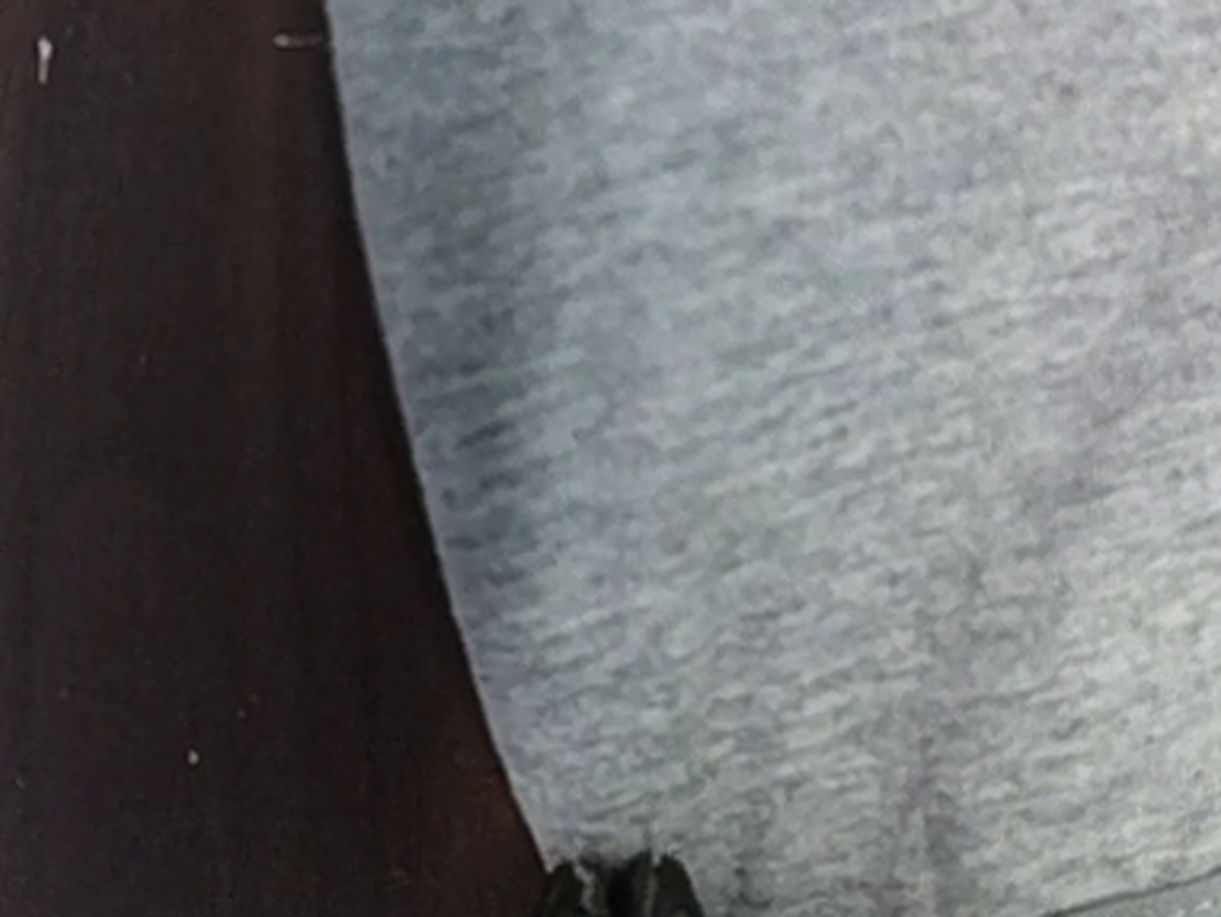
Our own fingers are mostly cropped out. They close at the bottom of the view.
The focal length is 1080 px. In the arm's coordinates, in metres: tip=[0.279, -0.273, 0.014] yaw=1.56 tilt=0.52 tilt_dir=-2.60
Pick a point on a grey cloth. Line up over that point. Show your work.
Grey cloth: at (966, 33)
Where the gripper would land: (618, 912)
Error right in the image: about 0.030 m
Error up in the image: about 0.078 m
Image right, in the arm's axes = (cos(yaw), sin(yaw)) = (cos(1.56), sin(1.56)) = (0.011, 1.000)
Image up, in the arm's axes = (-sin(yaw), cos(yaw)) = (-1.000, 0.011)
Move = error right * image right + error up * image up = 0.030 * (0.011, 1.000) + 0.078 * (-1.000, 0.011) = (-0.078, 0.031) m
Goal = tip + move = (0.279, -0.273) + (-0.078, 0.031) = (0.201, -0.242) m
Distance to move = sqrt((-0.078)^2 + 0.031^2) = 0.084 m
Lined up before moving (within 0.02 m)? 0.084 >= 0.02, so no
